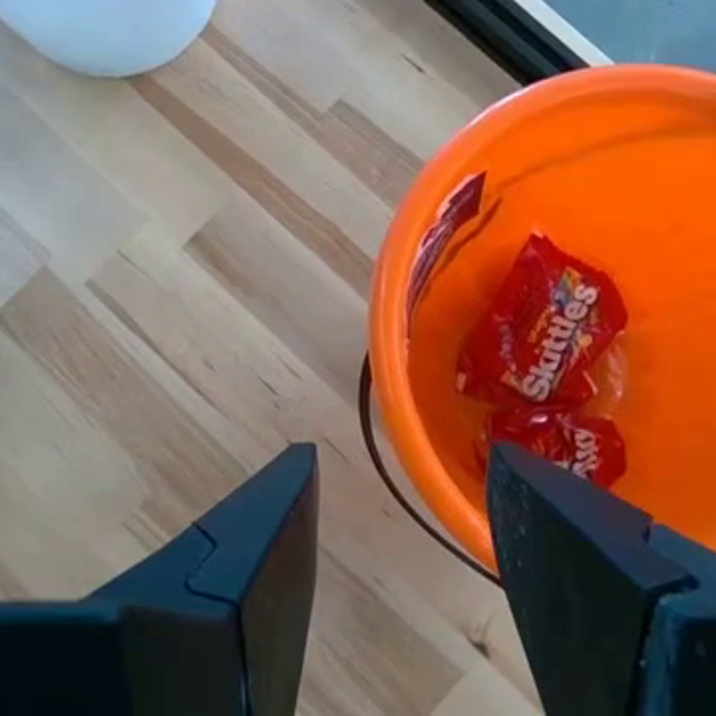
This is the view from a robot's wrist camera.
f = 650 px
With respect to the orange bucket near (677, 170), is the red packet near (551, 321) on the right or the left as seen in the photo?
(A) right
(B) left
B
If the orange bucket near (677, 170) were slid to the red packet, which way would it move in the image, down or up?
(A) up
(B) down
B
